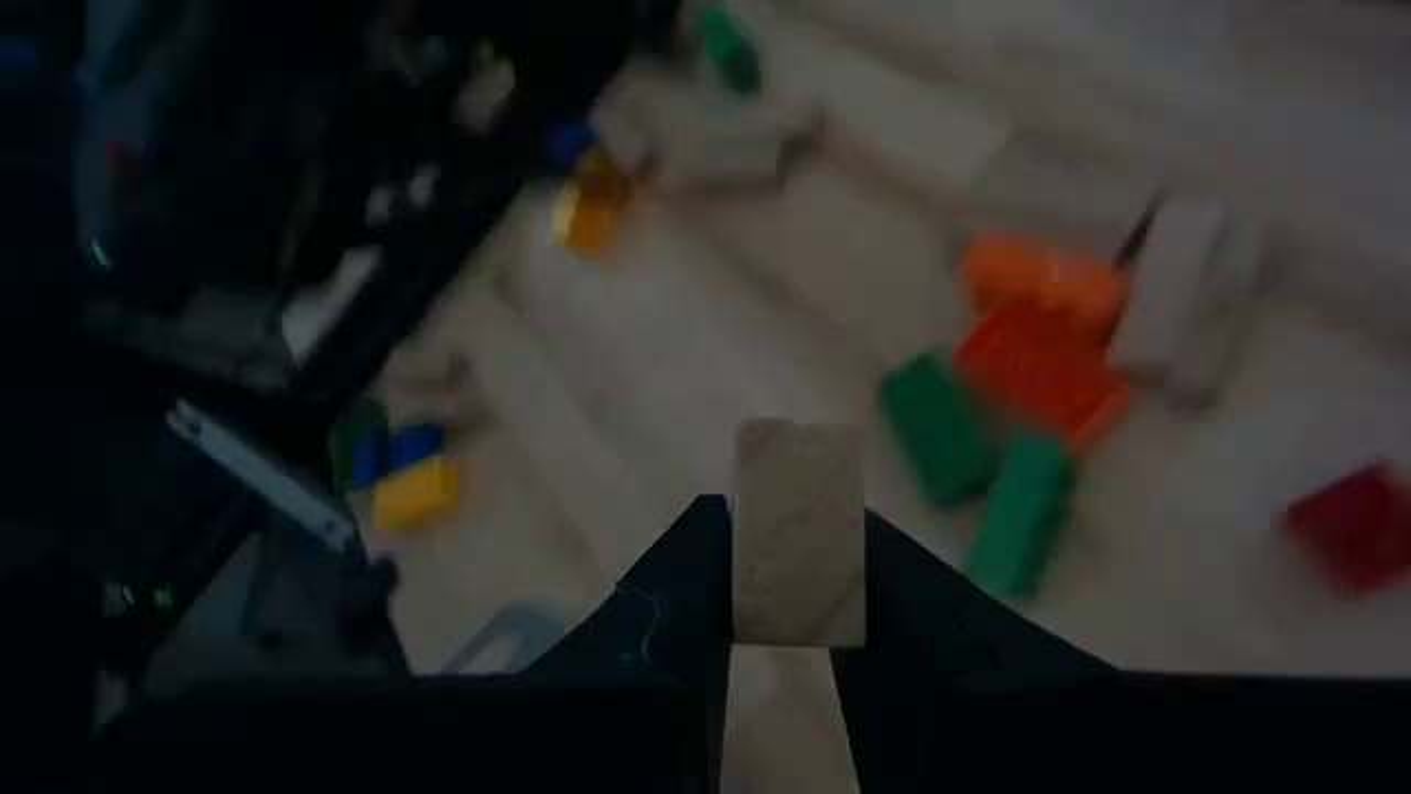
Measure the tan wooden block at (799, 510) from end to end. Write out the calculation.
Physical span ≈ 2.4 cm
Opposite edges: (799, 424), (799, 645)
Apparent span = 645 − 424 = 221 px
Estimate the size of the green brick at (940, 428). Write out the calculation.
Physical span ≈ 6.3 cm
Opposite edges: (908, 365), (974, 493)
Apparent span = √((974 − 908)² + (493 − 365)²) = 144 px
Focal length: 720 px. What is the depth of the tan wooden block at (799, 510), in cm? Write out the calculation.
Distance from the camera = focal length × physical span ÷ apparent span = 720 × 2.4 ÷ 221 = 7.8 cm
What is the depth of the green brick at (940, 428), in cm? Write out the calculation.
Distance from the camera = focal length × physical span ÷ apparent span = 720 × 6.3 ÷ 144 = 31.5 cm
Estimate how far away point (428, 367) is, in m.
0.532
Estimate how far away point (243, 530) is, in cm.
61.3
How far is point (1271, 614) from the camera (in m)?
0.245
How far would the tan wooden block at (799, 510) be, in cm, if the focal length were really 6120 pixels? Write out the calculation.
Distance from the camera = focal length × physical span ÷ apparent span = 6120 × 2.4 ÷ 221 = 66.5 cm
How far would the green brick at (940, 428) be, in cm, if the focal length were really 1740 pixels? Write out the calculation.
Distance from the camera = focal length × physical span ÷ apparent span = 1740 × 6.3 ÷ 144 = 76.1 cm
